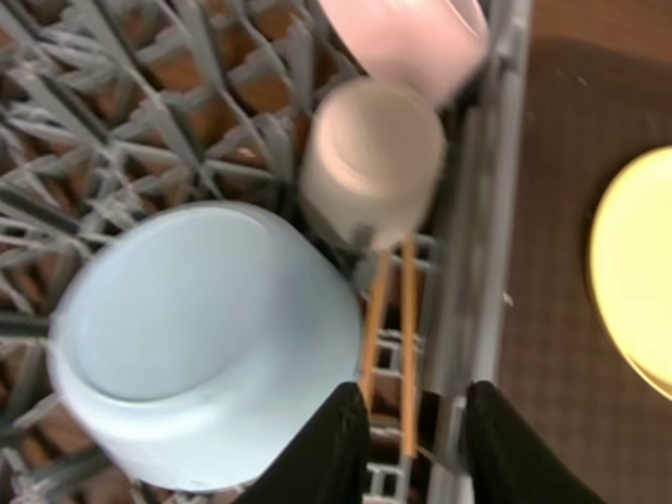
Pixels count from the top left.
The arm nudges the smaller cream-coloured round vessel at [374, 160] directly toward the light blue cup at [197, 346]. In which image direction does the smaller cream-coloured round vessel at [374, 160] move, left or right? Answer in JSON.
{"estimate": "left"}

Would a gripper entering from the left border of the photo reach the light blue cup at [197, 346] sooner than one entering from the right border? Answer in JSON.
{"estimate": "yes"}

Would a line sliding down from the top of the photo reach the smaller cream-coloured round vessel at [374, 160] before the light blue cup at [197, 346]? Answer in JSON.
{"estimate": "yes"}

